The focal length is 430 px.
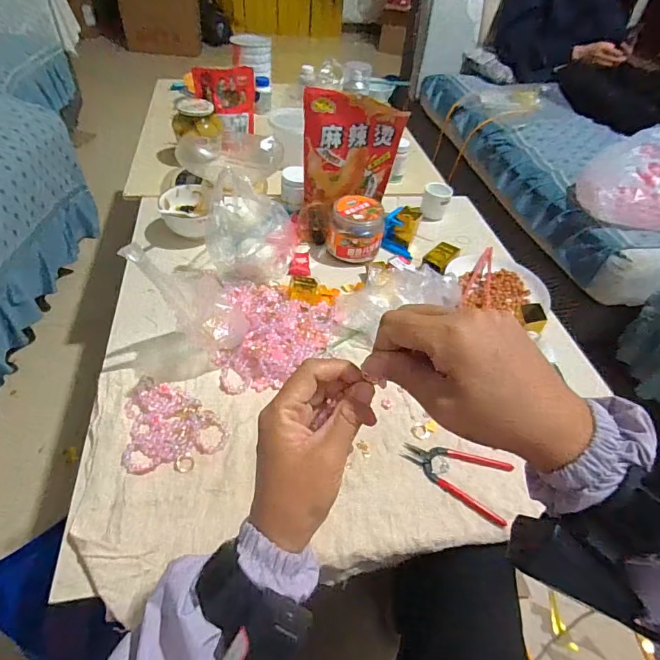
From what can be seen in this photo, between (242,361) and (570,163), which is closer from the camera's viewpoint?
(242,361)

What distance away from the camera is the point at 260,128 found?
1.32 metres

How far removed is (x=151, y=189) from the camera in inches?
39.91

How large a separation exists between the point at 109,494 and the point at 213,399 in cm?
16.9

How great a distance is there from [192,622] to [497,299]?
0.71 m

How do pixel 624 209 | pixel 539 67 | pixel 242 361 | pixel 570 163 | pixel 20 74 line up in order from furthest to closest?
pixel 539 67 > pixel 20 74 > pixel 570 163 > pixel 624 209 > pixel 242 361

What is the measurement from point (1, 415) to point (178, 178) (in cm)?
79.5

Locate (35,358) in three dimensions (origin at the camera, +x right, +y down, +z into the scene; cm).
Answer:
(-86.6, 8.3, 125.3)

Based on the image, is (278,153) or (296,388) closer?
(296,388)

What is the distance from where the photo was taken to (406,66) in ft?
7.20

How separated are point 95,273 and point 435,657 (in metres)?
1.51

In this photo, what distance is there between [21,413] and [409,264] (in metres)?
1.09

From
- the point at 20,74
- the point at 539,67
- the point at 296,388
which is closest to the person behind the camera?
the point at 296,388

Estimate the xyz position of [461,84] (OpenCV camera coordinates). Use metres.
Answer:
(0.578, -1.075, 1.863)

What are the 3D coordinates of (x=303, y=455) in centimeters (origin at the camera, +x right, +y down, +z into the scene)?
(-1.7, 8.2, 27.6)

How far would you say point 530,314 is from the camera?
0.70m

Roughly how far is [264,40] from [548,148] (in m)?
1.00

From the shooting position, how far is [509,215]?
1.48m

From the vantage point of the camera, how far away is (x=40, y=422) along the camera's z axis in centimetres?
113.8

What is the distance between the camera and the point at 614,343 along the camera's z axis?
1212 mm

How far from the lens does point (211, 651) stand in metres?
0.26

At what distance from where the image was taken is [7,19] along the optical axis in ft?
6.19

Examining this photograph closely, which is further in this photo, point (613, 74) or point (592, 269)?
point (613, 74)
